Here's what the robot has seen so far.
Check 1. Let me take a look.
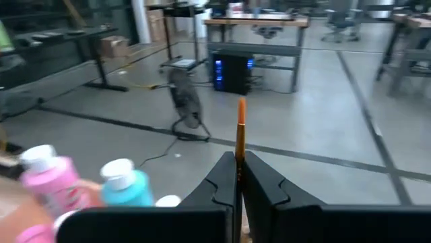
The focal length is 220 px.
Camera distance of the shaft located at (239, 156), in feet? 0.3 ft
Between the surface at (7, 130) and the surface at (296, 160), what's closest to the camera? the surface at (296, 160)
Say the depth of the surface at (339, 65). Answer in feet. 11.7 ft
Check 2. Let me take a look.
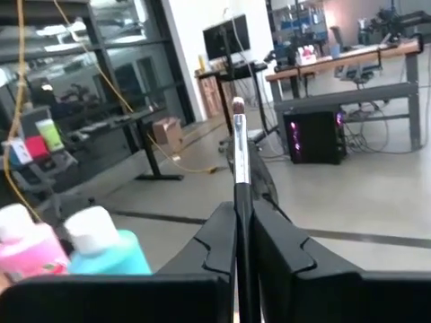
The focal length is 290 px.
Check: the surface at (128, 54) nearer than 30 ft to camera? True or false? true
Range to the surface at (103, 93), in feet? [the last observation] 13.1 ft
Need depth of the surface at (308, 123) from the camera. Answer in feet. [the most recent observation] 8.2 ft
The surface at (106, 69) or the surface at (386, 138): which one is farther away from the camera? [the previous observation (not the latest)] the surface at (106, 69)
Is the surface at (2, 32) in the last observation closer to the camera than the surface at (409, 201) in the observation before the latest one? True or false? false
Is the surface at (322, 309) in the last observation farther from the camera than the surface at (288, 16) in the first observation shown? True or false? false
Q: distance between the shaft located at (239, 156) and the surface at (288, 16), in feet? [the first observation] 9.8 ft
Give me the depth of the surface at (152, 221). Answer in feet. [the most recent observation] 7.7 ft
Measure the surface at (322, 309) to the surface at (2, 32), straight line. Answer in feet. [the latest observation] 13.3 ft
